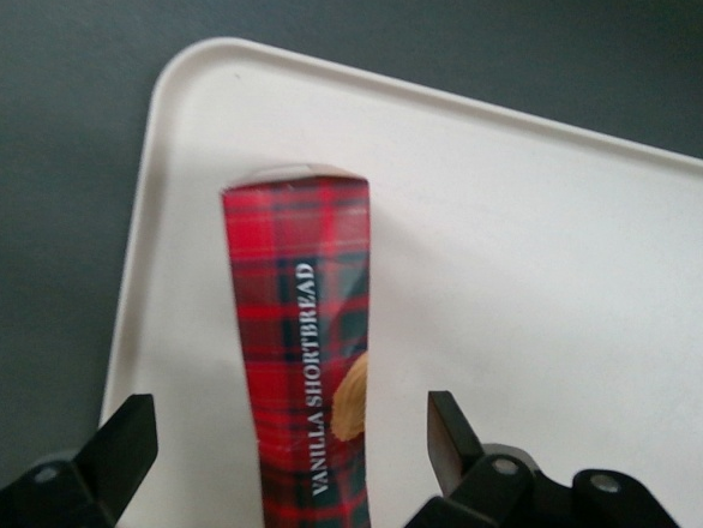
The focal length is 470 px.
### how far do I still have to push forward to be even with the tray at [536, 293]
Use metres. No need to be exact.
0.08 m

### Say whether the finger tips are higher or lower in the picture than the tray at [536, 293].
lower

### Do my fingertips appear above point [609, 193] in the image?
no

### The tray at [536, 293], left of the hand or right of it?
right

